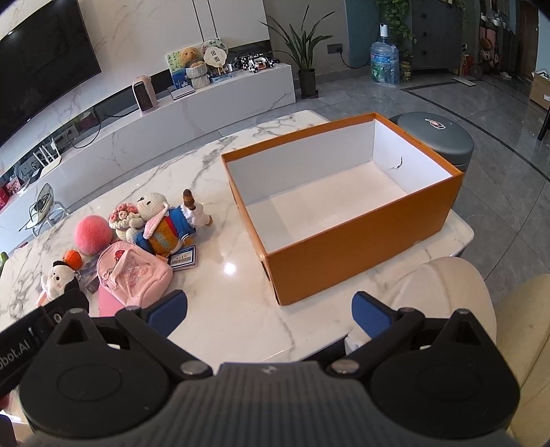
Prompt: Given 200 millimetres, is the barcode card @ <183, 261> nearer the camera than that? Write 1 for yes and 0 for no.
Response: 0

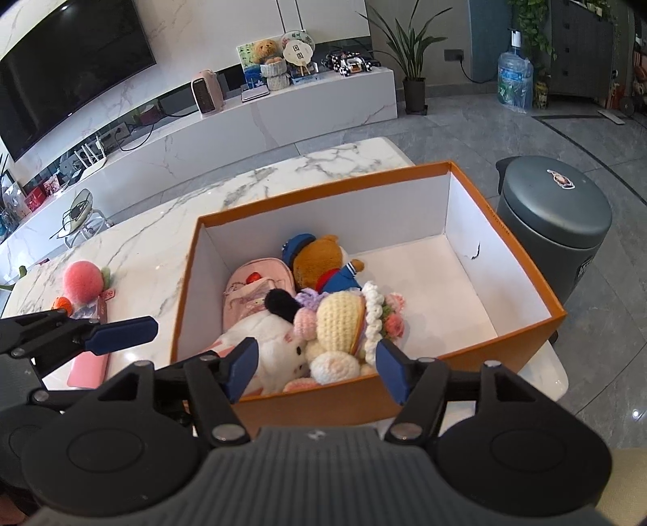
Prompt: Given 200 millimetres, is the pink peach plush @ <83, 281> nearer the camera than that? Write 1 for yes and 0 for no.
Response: 0

